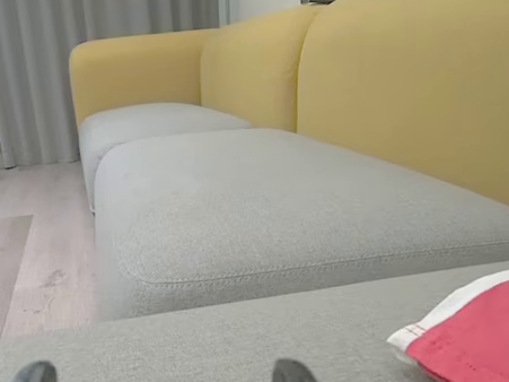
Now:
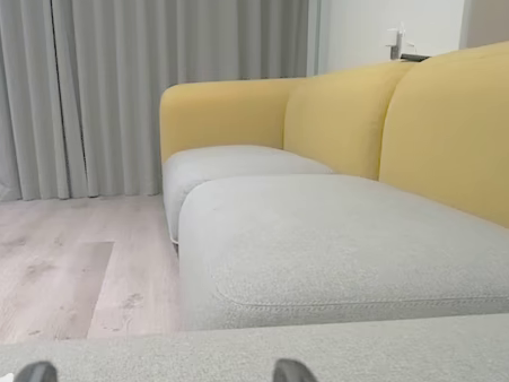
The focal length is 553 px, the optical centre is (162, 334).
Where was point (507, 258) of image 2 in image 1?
[428, 207]
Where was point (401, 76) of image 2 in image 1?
[311, 20]
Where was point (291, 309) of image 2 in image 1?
[204, 283]
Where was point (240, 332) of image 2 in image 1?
[137, 325]
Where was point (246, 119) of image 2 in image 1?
[160, 75]
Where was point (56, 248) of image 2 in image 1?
out of view
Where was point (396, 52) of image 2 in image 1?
out of view
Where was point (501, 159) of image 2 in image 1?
[416, 102]
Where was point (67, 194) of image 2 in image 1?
out of view
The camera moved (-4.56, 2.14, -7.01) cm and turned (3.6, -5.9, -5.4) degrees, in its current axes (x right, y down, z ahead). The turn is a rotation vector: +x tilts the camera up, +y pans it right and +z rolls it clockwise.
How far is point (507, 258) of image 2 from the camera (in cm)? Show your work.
Same point in image 1: (428, 207)
Lens distortion: small
Corrected for the turn = (428, 207) rotated by (-3.6, 5.9, 5.4) degrees = (508, 266)
Shift in y = 266 - 258 = 8 px, too small to triangulate
Estimated depth ≈ 75.0 cm
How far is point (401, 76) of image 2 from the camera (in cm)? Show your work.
Same point in image 1: (311, 20)
Lens distortion: too large to triangulate
Estimated depth ≈ 159.8 cm
